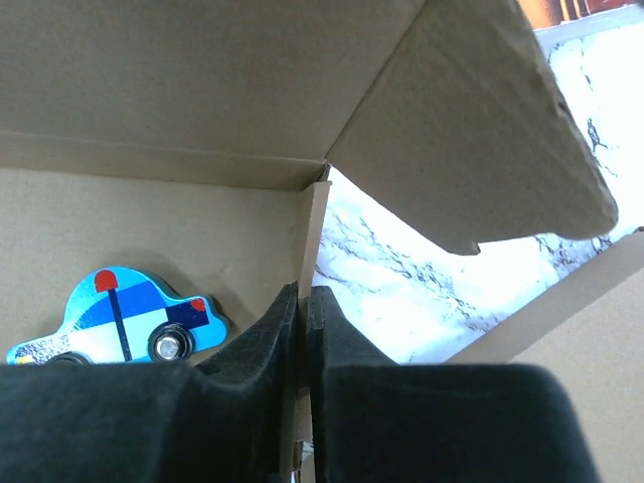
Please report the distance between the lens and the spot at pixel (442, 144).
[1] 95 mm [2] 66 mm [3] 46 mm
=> [1]
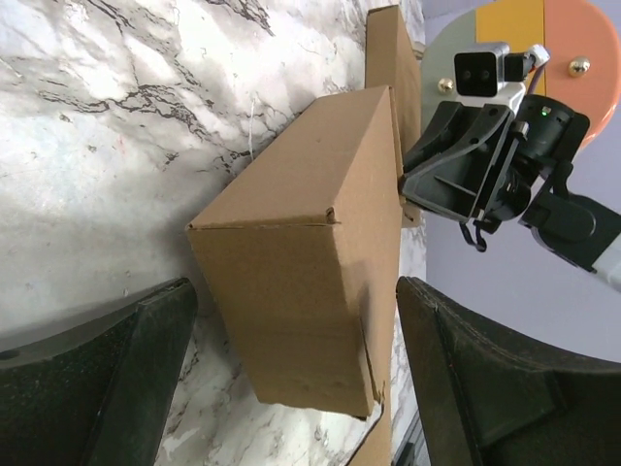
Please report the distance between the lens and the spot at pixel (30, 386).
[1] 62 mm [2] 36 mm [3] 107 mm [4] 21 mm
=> [1]
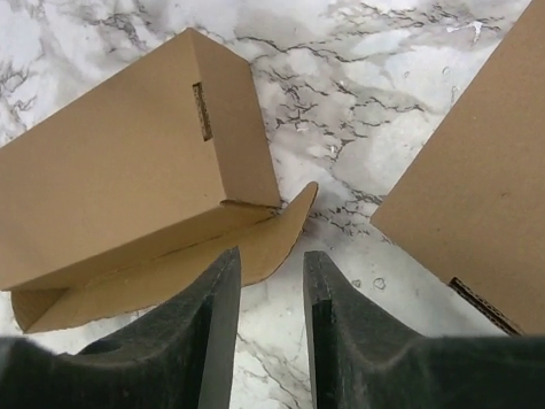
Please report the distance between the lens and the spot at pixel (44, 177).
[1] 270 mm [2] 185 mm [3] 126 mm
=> [1]
